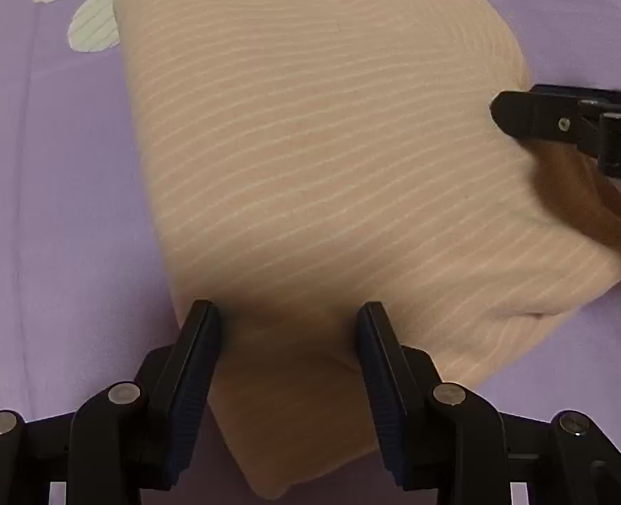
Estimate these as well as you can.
Point <304, 12> and point <239, 242>: which is further from the camera?

point <304, 12>

Checking: how far is the pink garment seen at <298, 111> from my camera right now? Answer in centimetres. No need to be exact.

14

Which of point <443, 78> and point <48, 343> is at the greater distance from the camera?

point <443, 78>

What distance is point <487, 419> from the camera at? Answer in centimetres. No need to be exact.

7

